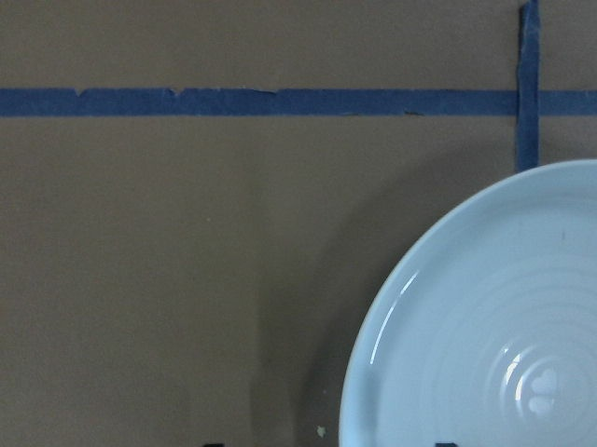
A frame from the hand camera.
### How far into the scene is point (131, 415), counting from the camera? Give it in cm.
16.0 cm

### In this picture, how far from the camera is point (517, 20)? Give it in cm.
16.9 cm

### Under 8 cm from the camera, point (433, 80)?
no

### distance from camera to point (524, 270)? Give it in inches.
6.6 in

